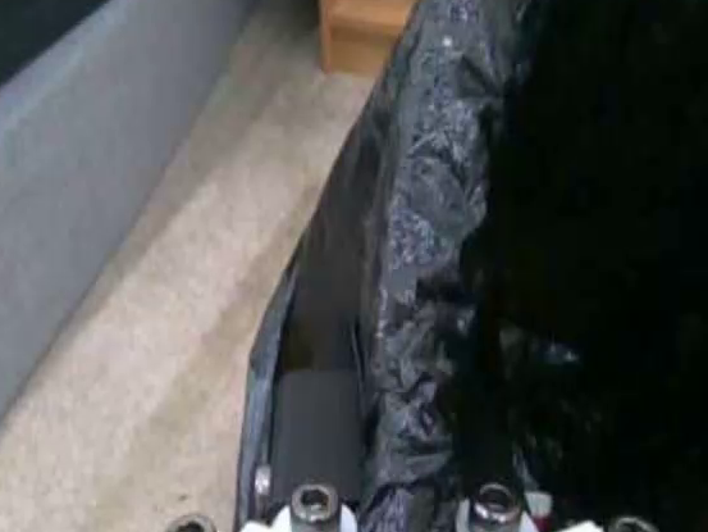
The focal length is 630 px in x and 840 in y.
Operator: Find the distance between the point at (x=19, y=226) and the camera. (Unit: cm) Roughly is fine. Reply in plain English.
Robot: The point at (x=19, y=226) is at a depth of 55 centimeters.
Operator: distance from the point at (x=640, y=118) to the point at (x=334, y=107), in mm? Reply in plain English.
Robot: The real-world distance between the point at (x=640, y=118) and the point at (x=334, y=107) is approximately 705 millimeters.
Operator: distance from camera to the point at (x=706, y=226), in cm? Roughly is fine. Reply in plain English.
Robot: The point at (x=706, y=226) lies at roughly 20 centimeters from the camera.
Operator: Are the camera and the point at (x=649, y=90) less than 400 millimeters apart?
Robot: Yes
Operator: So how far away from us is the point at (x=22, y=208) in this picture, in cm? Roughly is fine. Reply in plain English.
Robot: From the lens, the point at (x=22, y=208) is about 55 centimeters away.
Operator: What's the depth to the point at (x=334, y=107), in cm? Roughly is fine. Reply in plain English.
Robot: The estimated depth of the point at (x=334, y=107) from the camera is 87 centimeters.
